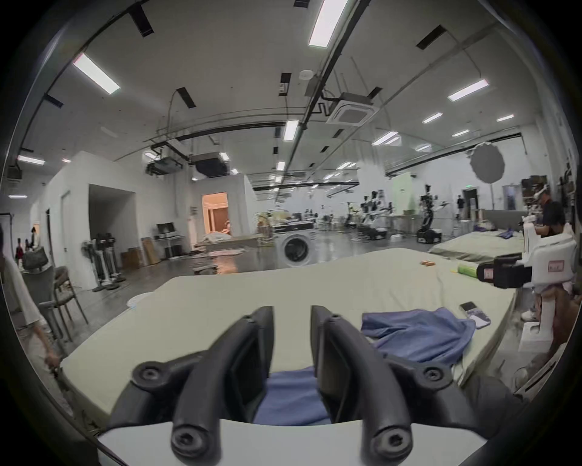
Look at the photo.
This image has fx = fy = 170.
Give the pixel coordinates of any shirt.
column 418, row 335
